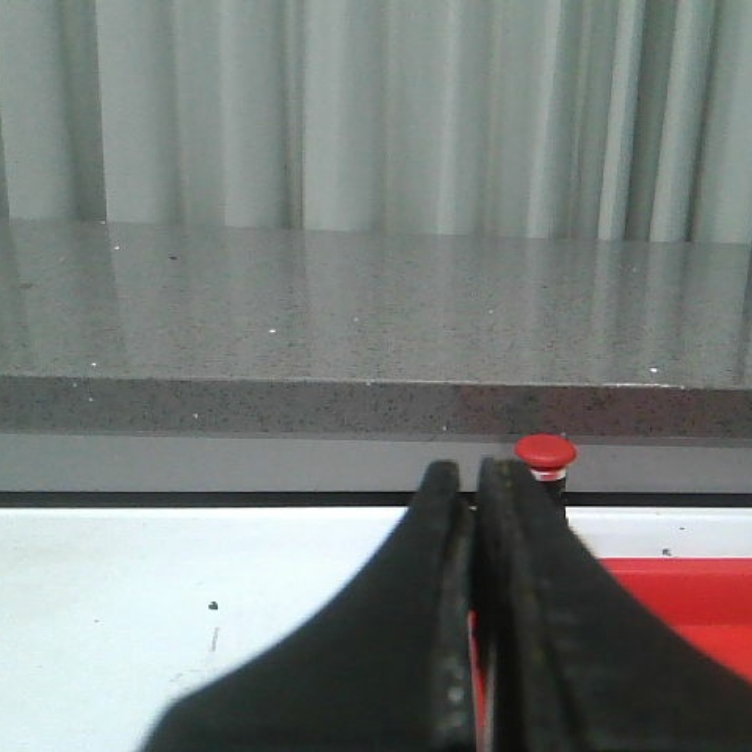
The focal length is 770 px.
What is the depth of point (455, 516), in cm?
10.6
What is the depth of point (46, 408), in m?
0.516
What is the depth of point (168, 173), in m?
1.025
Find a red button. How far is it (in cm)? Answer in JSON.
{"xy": [541, 450], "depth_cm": 47.6}
